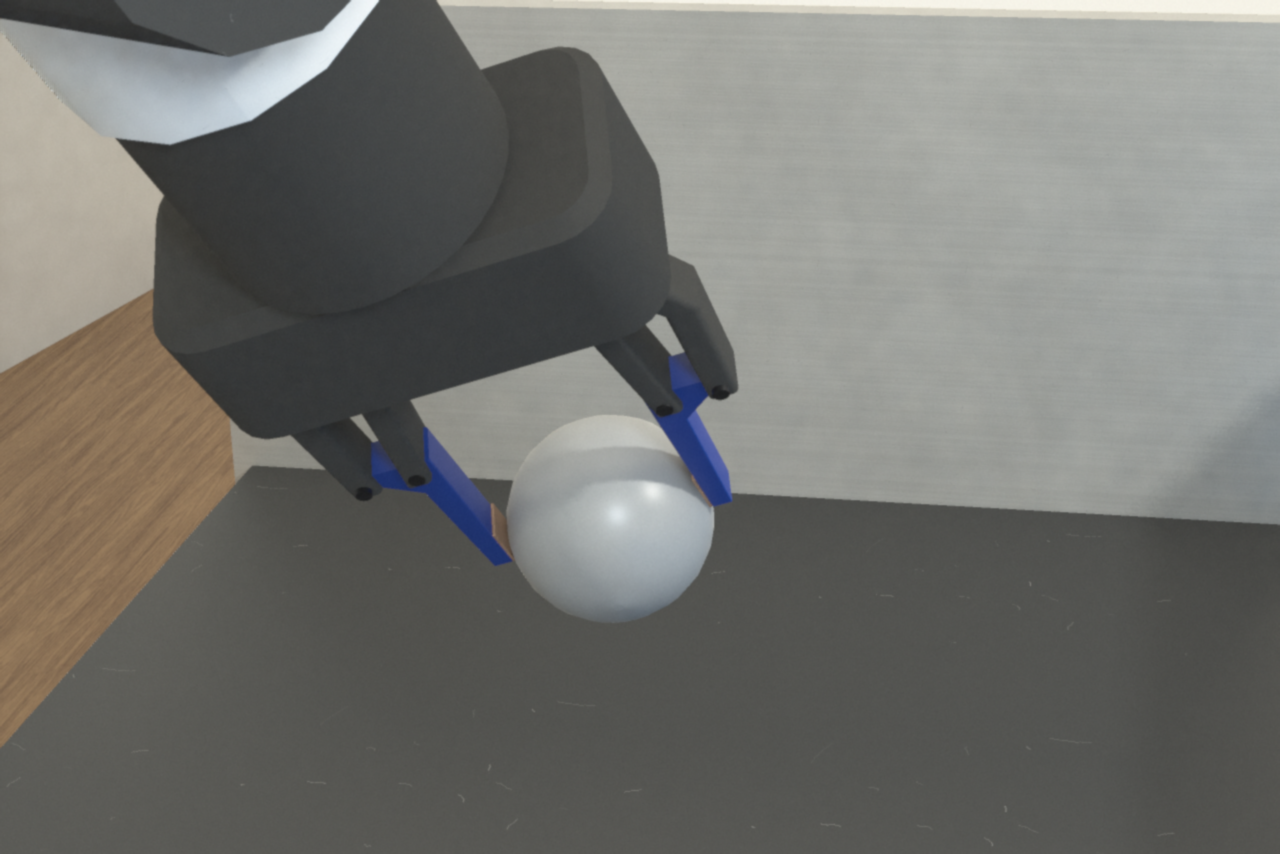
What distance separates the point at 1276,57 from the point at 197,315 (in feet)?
2.92

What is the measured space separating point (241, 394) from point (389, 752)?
0.63 m

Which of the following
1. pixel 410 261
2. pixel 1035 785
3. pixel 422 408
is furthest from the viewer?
pixel 422 408

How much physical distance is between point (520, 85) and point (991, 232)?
2.781 ft

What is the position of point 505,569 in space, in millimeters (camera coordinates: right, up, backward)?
(-75, -79, -1360)

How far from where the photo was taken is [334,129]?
48.6 centimetres

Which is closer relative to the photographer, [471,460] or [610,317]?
[610,317]

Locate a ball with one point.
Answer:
(608,519)

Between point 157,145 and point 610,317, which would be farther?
point 610,317

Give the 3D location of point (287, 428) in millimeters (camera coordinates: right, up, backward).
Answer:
(-83, 0, -572)

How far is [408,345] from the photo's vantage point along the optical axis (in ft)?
1.80

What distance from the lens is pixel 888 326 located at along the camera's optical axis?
139.7 cm

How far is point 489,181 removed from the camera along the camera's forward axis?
1.727 ft

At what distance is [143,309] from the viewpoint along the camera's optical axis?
4460mm

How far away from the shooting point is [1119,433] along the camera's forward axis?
4.574ft

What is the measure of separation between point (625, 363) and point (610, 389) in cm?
84.8

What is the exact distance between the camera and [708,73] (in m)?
1.36

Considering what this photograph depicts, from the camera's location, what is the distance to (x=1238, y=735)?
3.831ft
